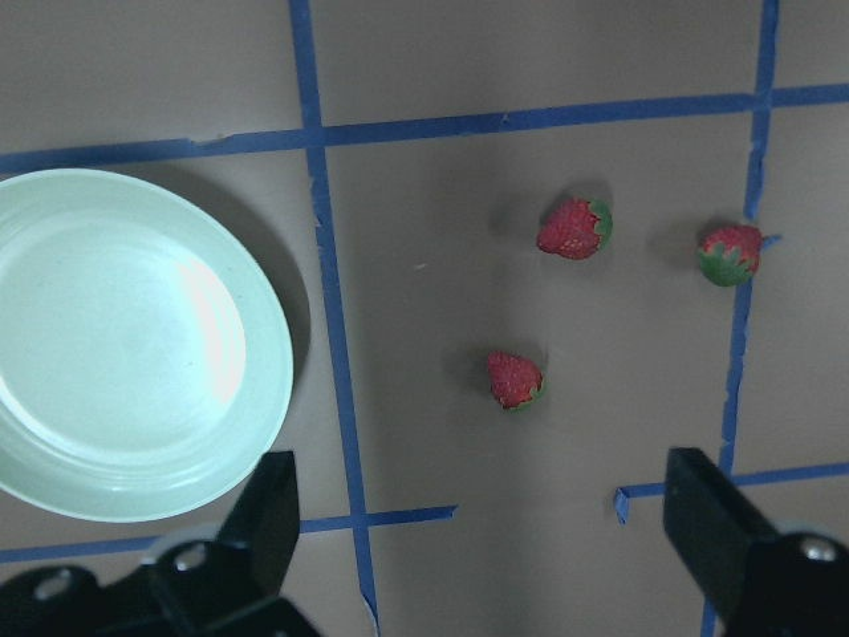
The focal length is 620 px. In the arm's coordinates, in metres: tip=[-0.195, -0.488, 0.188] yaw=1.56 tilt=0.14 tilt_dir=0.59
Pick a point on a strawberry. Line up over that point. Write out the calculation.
Strawberry: at (576, 231)
Going straight down, the gripper lands at: (435, 274)
Gap right in the picture ≈ 0.070 m
Gap up in the picture ≈ 0.028 m
Picture right, in the arm's axes = (cos(yaw), sin(yaw)) = (cos(1.56), sin(1.56)) = (0.011, 1.000)
Picture up, in the arm's axes = (-sin(yaw), cos(yaw)) = (-1.000, 0.011)
Move = gap right × picture right + gap up × picture up = 0.070 × (0.011, 1.000) + 0.028 × (-1.000, 0.011) = (-0.027, 0.070) m
New position = tip + move = (-0.195, -0.488) + (-0.027, 0.070) = (-0.222, -0.418) m
Distance to move = √((-0.027)² + 0.070²) = 0.075 m
Already lined up (within 0.02 m)? 0.075 ≥ 0.02, so no
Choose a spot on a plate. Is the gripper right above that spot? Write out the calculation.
Plate: at (146, 344)
Going straight down, the gripper lands at: (435, 274)
Gap right in the picture ≈ -0.161 m
Gap up in the picture ≈ -0.033 m
Picture right, in the arm's axes = (cos(yaw), sin(yaw)) = (cos(1.56), sin(1.56)) = (0.011, 1.000)
Picture up, in the arm's axes = (-sin(yaw), cos(yaw)) = (-1.000, 0.011)
Move = gap right × picture right + gap up × picture up = -0.161 × (0.011, 1.000) + (-0.033) × (-1.000, 0.011) = (0.031, -0.161) m
New position = tip + move = (-0.195, -0.488) + (0.031, -0.161) = (-0.164, -0.649) m
Distance to move = √(0.031² + (-0.161)²) = 0.164 m
Lined up (within 0.02 m)? 0.164 ≥ 0.02, so no
